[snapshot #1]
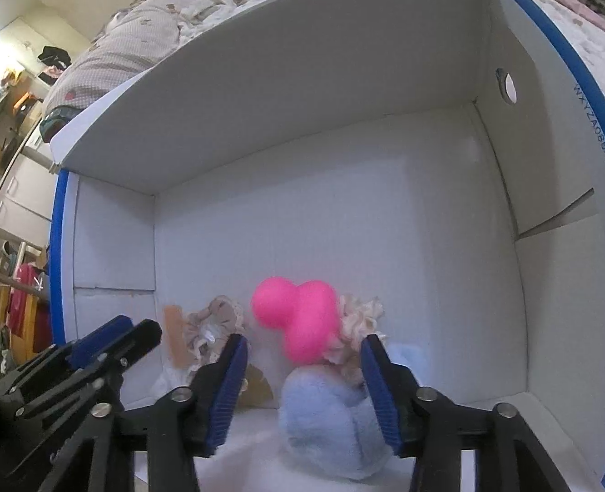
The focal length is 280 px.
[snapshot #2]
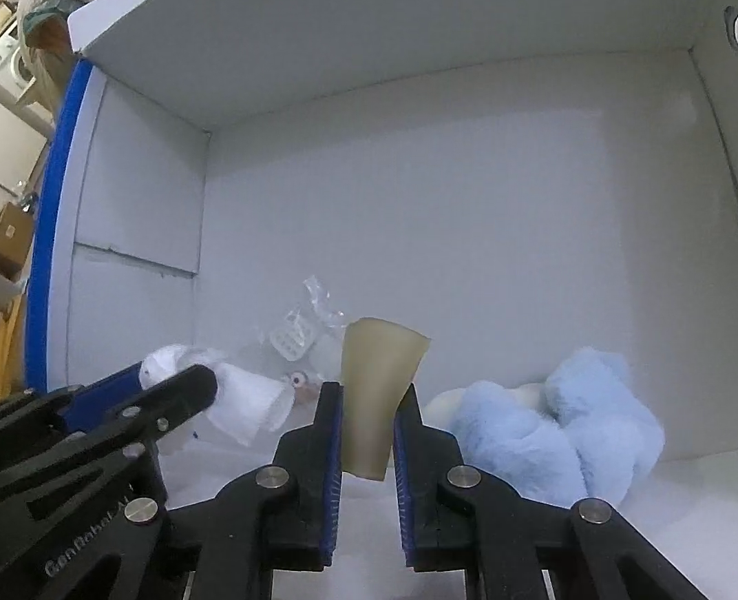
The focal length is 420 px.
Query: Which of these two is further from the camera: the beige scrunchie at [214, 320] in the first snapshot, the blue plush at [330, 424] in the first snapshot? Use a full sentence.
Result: Given the beige scrunchie at [214, 320] in the first snapshot and the blue plush at [330, 424] in the first snapshot, the farther one from the lens is the beige scrunchie.
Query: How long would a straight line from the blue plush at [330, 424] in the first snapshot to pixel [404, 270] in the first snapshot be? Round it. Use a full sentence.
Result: The real-world distance between the blue plush at [330, 424] in the first snapshot and pixel [404, 270] in the first snapshot is approximately 0.11 m.
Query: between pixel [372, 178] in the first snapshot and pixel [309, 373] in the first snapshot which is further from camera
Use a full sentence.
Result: From the camera's viewpoint, the farther of pixel [372, 178] in the first snapshot and pixel [309, 373] in the first snapshot is pixel [372, 178] in the first snapshot.
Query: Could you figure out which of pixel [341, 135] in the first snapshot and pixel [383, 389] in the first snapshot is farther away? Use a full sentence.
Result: Of pixel [341, 135] in the first snapshot and pixel [383, 389] in the first snapshot, the more remote from the camera is pixel [341, 135] in the first snapshot.
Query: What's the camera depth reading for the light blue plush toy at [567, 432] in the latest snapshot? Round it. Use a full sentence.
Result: The depth of the light blue plush toy at [567, 432] in the latest snapshot is 0.11 m.
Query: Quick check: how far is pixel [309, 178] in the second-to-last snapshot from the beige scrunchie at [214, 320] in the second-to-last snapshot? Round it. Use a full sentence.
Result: The direct distance between pixel [309, 178] in the second-to-last snapshot and the beige scrunchie at [214, 320] in the second-to-last snapshot works out to 0.13 m.
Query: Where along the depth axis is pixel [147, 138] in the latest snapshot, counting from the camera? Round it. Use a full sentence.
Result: The distance from the camera to pixel [147, 138] in the latest snapshot is 0.22 m.
